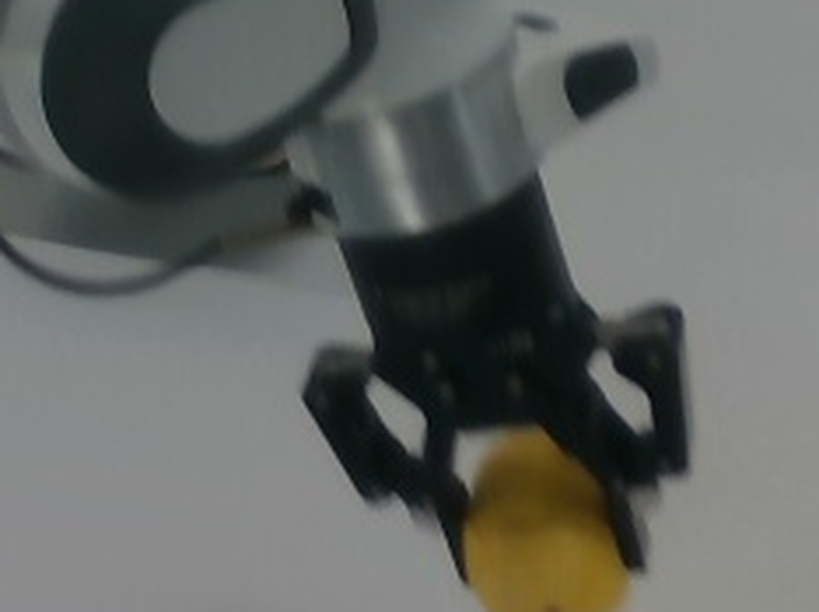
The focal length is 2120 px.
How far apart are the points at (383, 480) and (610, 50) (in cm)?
18.8
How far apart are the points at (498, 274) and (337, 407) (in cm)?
10.0
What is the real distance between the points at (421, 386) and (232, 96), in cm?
19.2
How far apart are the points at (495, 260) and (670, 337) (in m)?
0.08
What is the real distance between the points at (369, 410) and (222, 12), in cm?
22.8
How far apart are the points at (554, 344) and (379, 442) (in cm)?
8.8
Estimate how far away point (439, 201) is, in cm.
69.6
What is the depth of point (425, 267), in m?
0.71
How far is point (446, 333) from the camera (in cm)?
72.3
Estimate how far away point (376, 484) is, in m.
0.79
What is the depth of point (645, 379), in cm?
73.9
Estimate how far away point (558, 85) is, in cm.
71.5
